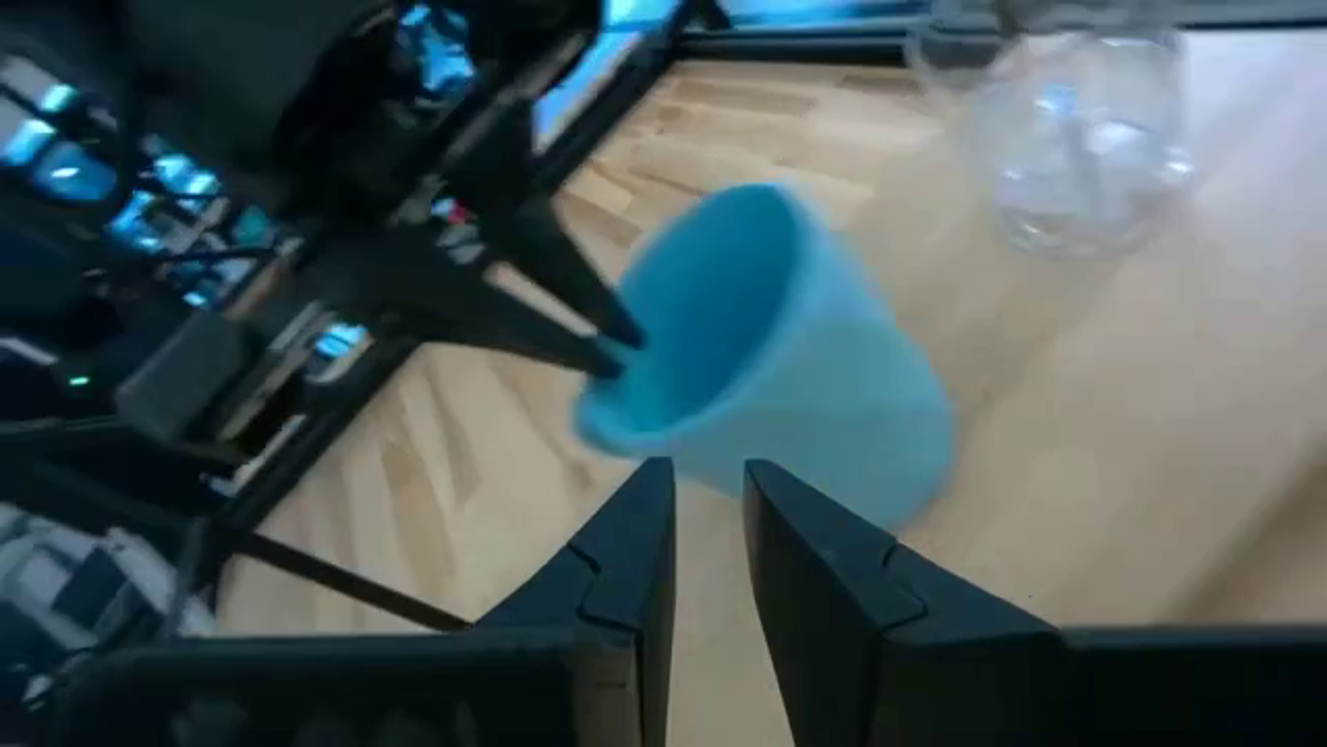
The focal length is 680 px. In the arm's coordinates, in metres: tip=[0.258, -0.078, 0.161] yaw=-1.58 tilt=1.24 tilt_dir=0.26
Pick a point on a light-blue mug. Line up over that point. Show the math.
Light-blue mug: at (780, 374)
Spot straight below the gripper: (993, 716)
Offset right in the image ≈ -0.005 m
Offset up in the image ≈ 0.061 m
Image right, in the arm's axes = (cos(yaw), sin(yaw)) = (cos(-1.58), sin(-1.58)) = (-0.009, -1.000)
Image up, in the arm's axes = (-sin(yaw), cos(yaw)) = (1.000, -0.009)
Move = offset right · image right + offset up · image up = -0.005 · (-0.009, -1.000) + 0.061 · (1.000, -0.009) = (0.061, 0.004) m
Goal = tip + move = (0.258, -0.078) + (0.061, 0.004) = (0.319, -0.074) m
Distance to move = √(0.061² + 0.004²) = 0.061 m
Lined up to begin with (within 0.02 m)? 0.061 ≥ 0.02, so no
